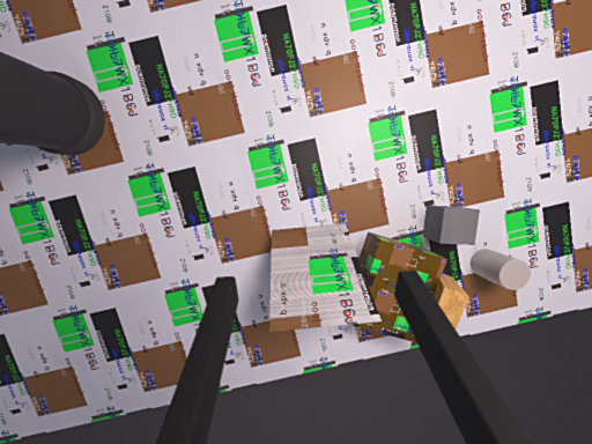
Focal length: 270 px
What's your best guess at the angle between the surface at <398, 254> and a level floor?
0°.

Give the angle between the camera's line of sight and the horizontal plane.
82°.

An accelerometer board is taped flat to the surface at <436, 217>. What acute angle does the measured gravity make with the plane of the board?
0°.

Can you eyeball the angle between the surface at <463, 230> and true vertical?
90°.

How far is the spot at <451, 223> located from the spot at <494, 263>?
0.075 m.

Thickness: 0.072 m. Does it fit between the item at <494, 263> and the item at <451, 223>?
No.

